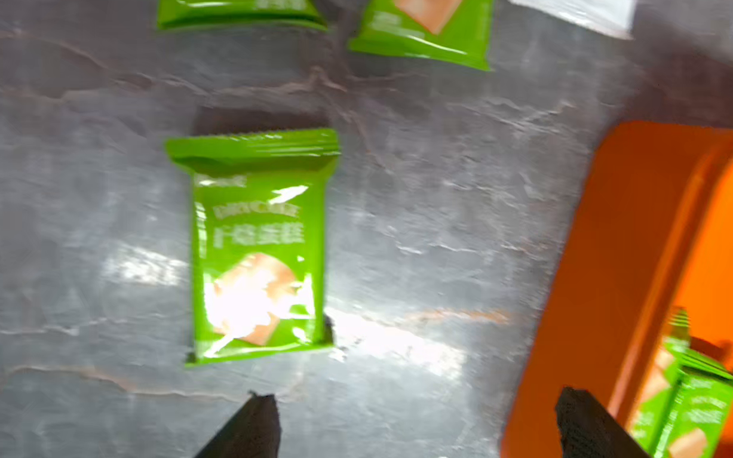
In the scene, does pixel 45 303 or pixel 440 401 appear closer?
pixel 45 303

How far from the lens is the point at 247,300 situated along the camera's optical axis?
0.156 meters

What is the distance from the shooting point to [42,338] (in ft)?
0.541

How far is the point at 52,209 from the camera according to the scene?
152mm

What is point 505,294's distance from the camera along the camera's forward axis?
188mm

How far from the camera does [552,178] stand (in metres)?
0.175

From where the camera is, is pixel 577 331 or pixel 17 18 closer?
pixel 17 18

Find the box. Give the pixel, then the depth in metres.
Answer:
[625,233], 0.151 metres

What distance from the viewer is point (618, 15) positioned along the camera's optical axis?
145 mm

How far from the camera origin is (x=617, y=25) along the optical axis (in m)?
0.148

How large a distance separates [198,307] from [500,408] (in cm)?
15.0

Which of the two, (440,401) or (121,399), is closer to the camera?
(121,399)

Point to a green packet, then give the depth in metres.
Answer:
[257,251], 0.152 metres

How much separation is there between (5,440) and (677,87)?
0.310 meters

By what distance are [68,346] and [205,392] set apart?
0.165 feet

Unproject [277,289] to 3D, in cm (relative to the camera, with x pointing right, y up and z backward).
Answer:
(-3.1, -2.0, -15.7)

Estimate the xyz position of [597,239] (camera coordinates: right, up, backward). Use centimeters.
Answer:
(10.1, -0.5, -16.5)

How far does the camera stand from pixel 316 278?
160 millimetres

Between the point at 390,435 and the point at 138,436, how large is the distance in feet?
0.341
